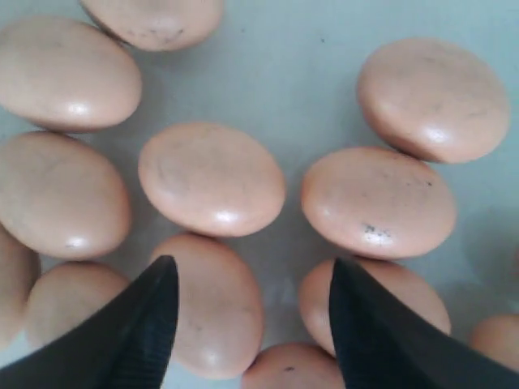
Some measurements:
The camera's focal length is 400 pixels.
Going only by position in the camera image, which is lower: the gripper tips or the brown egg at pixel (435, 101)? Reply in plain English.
In the camera image, the gripper tips appear lower than the brown egg at pixel (435, 101).
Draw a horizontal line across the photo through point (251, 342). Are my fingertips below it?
No.
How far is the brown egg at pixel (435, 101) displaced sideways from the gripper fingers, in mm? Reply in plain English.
The TCP must translate sideways to align with the brown egg at pixel (435, 101), by 61 millimeters to the right.
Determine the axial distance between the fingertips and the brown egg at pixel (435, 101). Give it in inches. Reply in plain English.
Along where the gripper points, the separation between its tips and the brown egg at pixel (435, 101) is 1.4 inches.
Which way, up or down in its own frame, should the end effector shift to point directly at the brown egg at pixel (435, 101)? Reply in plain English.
In gripper coordinates, pointing straight at the brown egg at pixel (435, 101) requires the gripper to move up.
